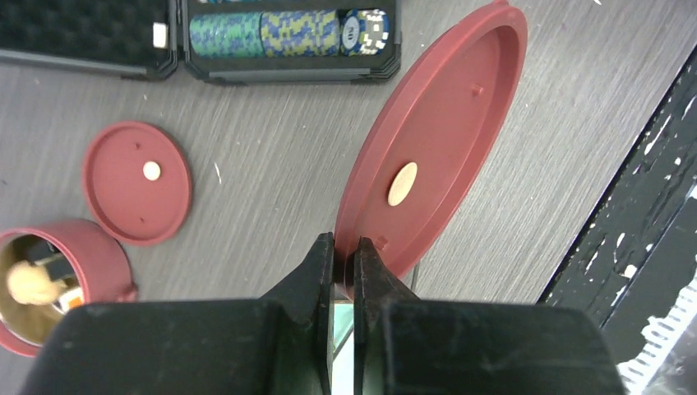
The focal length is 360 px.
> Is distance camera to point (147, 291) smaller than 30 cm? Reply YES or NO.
NO
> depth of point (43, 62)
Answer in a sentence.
The depth of point (43, 62) is 30.1 cm.
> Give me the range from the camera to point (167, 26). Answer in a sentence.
Point (167, 26) sits 34.0 cm from the camera.
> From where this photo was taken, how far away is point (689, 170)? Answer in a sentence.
In camera coordinates, point (689, 170) has a depth of 33.5 cm.
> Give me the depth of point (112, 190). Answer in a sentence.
Measured from the camera, point (112, 190) is 42.5 cm away.
